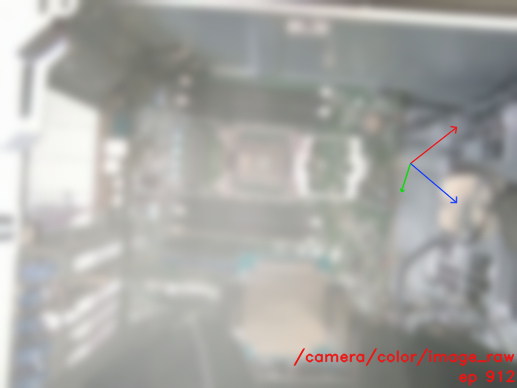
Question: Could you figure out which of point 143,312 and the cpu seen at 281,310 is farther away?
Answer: Point 143,312.

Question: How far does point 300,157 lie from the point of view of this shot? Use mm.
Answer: 338mm.

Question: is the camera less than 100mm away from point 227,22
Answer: No.

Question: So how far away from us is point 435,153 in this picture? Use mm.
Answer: 361mm.

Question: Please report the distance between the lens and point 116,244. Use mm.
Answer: 330mm.

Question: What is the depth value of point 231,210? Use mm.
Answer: 346mm.

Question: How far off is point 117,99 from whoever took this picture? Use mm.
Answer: 324mm.

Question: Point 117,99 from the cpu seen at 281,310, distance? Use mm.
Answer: 277mm.

